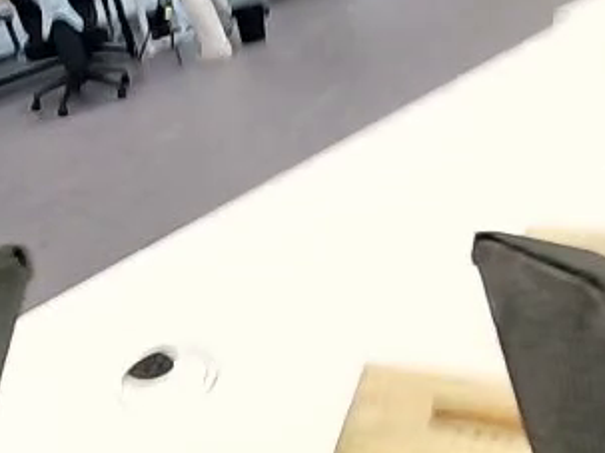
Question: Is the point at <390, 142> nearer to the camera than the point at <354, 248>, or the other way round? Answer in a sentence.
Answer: It's the point at <354, 248>.

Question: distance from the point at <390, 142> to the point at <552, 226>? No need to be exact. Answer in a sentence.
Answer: My estimate is 20 centimeters.

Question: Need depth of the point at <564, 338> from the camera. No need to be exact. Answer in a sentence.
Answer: I'd say 8 centimeters.

